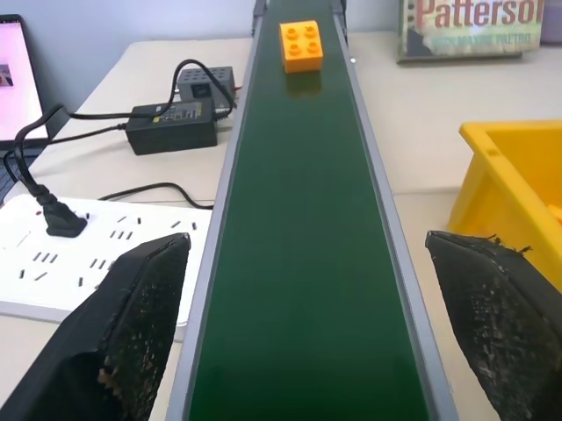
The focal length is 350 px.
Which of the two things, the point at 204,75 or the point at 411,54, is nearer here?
the point at 204,75

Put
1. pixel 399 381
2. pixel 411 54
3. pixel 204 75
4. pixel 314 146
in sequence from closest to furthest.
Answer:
1. pixel 399 381
2. pixel 314 146
3. pixel 204 75
4. pixel 411 54

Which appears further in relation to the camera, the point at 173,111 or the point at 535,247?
the point at 173,111

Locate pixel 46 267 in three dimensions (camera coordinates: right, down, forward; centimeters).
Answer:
(-15.5, 3.7, 22.6)

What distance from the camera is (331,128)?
23.6 cm

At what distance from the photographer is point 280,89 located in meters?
0.285

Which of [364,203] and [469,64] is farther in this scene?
[469,64]

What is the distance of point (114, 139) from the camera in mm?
389

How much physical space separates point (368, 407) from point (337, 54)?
0.308 metres

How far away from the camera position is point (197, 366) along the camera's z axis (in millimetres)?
125

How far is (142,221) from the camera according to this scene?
9.94 inches

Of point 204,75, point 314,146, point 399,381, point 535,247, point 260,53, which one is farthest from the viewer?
point 204,75

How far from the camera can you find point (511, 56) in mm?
474

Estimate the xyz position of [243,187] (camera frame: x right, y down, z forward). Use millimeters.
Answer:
(-21, -14, 197)

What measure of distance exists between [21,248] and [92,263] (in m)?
0.061

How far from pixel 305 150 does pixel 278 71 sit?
0.424 ft

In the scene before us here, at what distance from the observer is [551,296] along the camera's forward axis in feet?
0.204

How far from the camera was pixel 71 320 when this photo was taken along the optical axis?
6.2 cm

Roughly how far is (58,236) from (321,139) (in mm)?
199

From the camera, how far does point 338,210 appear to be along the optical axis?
0.587 feet

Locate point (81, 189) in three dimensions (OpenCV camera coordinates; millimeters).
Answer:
(-191, -21, 328)

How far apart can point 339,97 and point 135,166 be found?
214mm

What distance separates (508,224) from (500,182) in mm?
24
